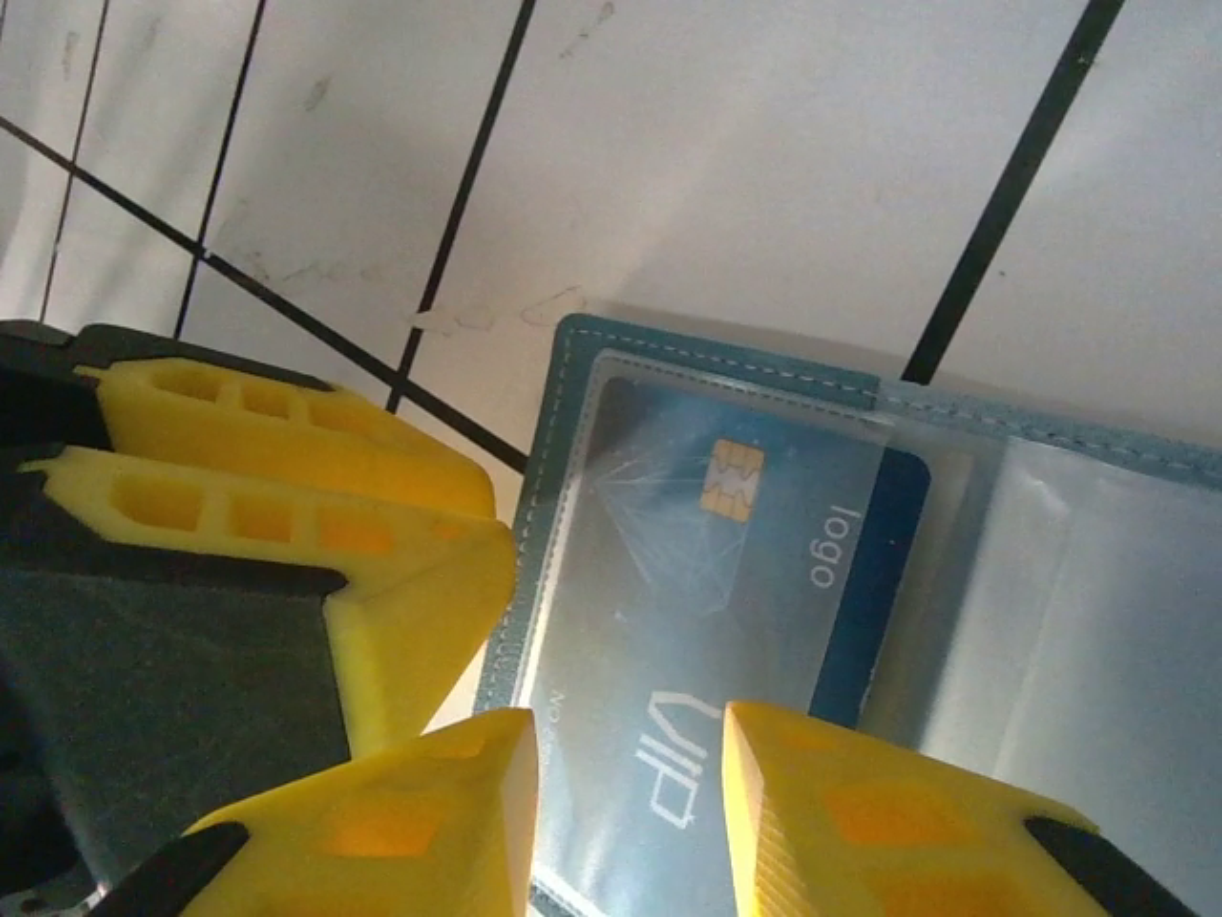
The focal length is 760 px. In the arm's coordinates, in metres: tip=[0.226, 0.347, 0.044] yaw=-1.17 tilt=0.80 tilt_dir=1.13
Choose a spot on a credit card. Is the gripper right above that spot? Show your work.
Credit card: at (766, 554)
Going straight down, the gripper lands at: (714, 708)
Error right in the picture: about 0.010 m
Error up in the picture: about 0.023 m
Picture right, in the arm's axes = (cos(yaw), sin(yaw)) = (cos(-1.17), sin(-1.17)) = (0.390, -0.921)
Picture up, in the arm's axes = (-sin(yaw), cos(yaw)) = (0.921, 0.390)
Move = error right * picture right + error up * picture up = 0.010 * (0.390, -0.921) + 0.023 * (0.921, 0.390) = (0.025, 0.000) m
Target = tip + move = (0.226, 0.347) + (0.025, 0.000) = (0.251, 0.347) m
Distance to move = sqrt(0.025^2 + 0.000^2) = 0.025 m
Lined up (within 0.02 m)? 0.025 >= 0.02, so no
